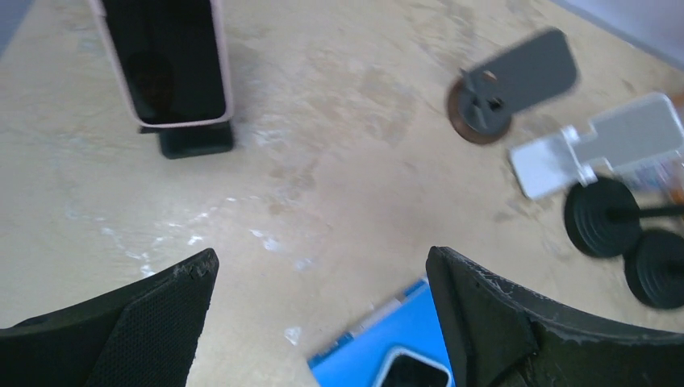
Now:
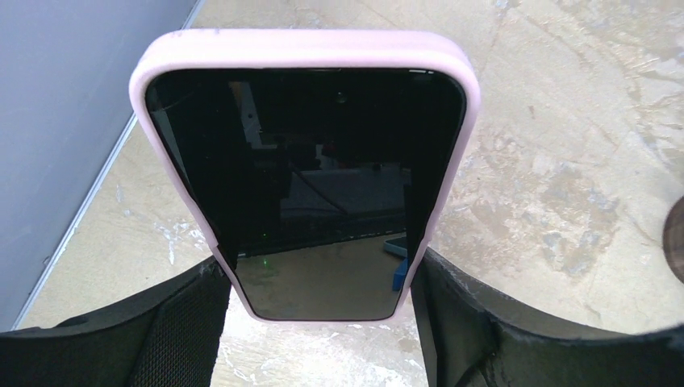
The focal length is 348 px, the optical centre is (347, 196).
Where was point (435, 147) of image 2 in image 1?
moved
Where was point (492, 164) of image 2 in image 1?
[318, 68]
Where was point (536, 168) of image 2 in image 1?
[351, 69]
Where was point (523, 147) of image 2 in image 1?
[339, 56]
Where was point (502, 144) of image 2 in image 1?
[323, 55]
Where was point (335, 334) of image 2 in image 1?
[214, 209]
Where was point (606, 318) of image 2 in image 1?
[419, 168]
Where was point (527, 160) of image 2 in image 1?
[343, 64]
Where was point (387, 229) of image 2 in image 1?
moved
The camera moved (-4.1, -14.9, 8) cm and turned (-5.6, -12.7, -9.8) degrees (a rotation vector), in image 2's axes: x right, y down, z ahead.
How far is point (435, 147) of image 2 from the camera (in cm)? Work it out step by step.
Same point in image 1: it moved, so can't triangulate
Estimated depth ≈ 8.1 cm
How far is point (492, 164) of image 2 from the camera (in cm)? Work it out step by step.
Same point in image 1: (318, 68)
Lens distortion: small
With the camera's turn undone = (318, 68) rotated by (5.6, 12.7, 9.8) degrees = (422, 29)
Disparity in y = 29 - 164 = -135 px
Pixels from centre = 29 - 196 = -167 px
Depth = (focal length · move down - pixels from centre · move ahead) / disparity = (348 · (-14.9) - (-167) · 8) / (-135) = (-5185.2 - (-1336)) / (-135) = -3849.2 / (-135) = 28.5 cm
